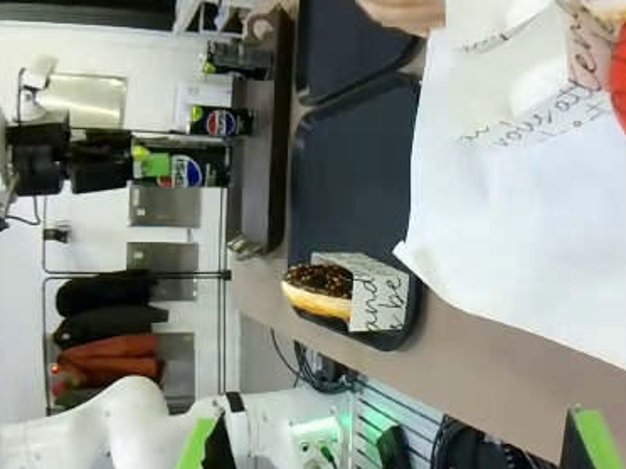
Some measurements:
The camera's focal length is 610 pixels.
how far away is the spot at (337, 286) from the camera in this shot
roughly 0.556 m
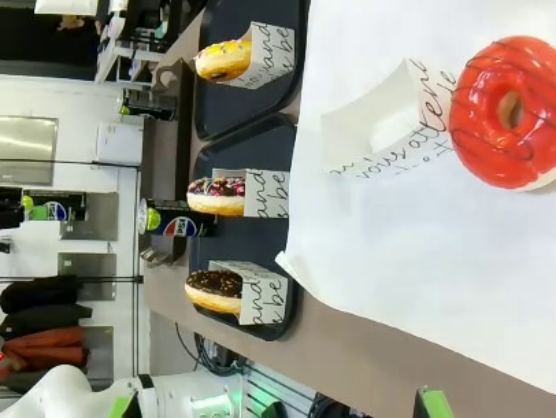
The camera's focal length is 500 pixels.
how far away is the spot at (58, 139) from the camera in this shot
roughly 3.431 m
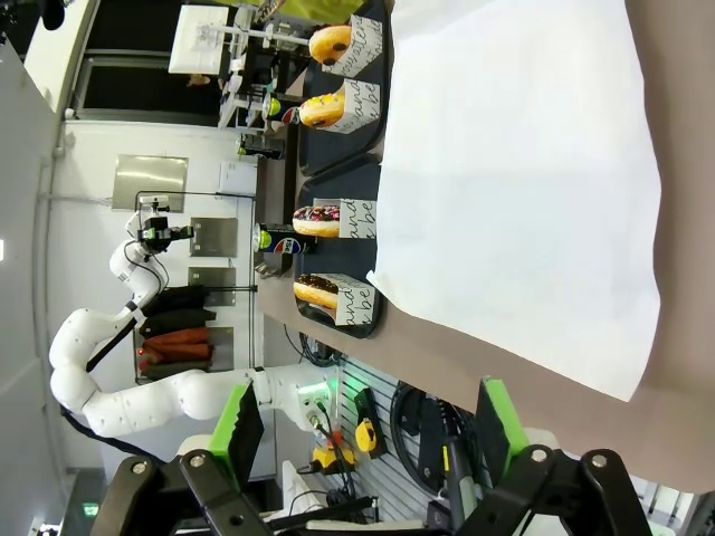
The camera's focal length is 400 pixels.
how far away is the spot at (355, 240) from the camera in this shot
roughly 0.608 m
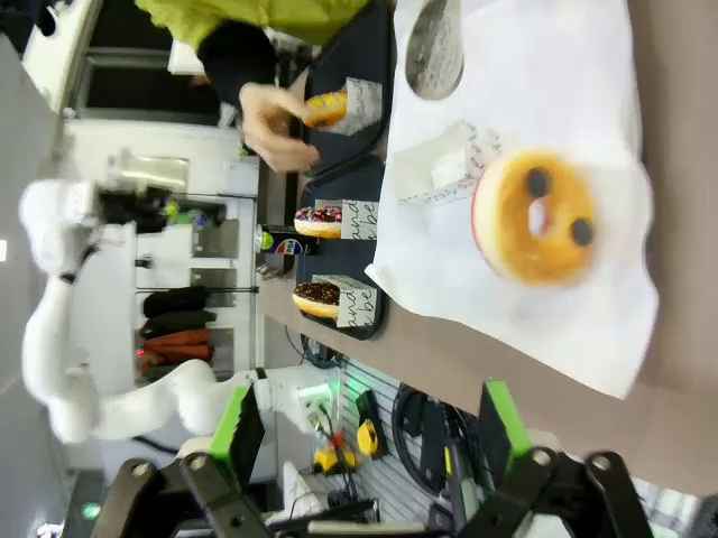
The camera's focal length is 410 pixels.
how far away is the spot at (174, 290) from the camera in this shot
roughly 3.373 m
